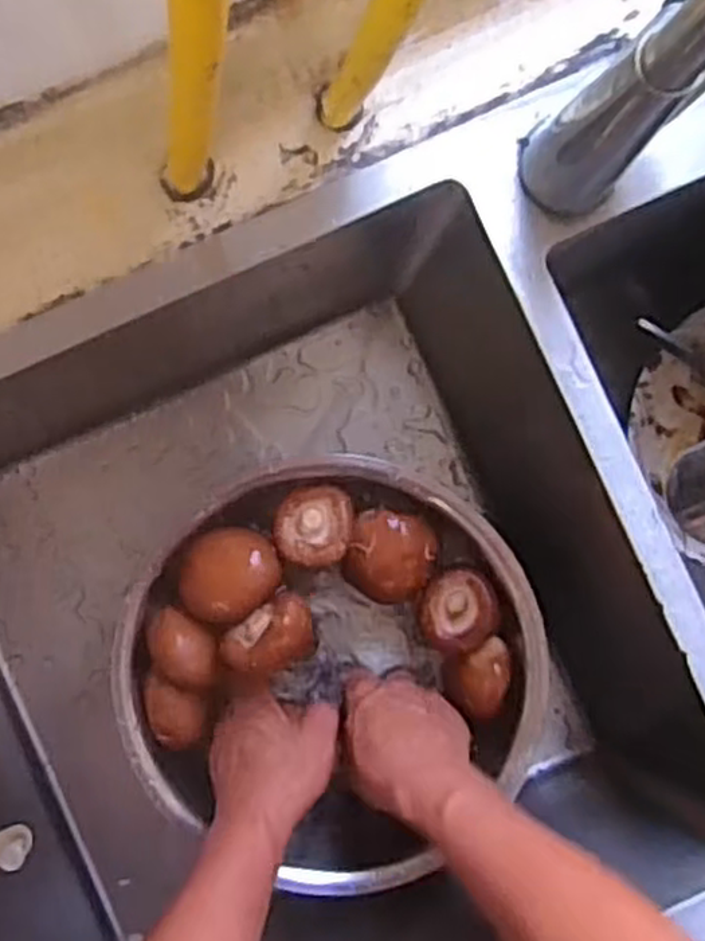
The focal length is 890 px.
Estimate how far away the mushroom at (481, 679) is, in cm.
58.2
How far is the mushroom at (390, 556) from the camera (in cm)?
59.3
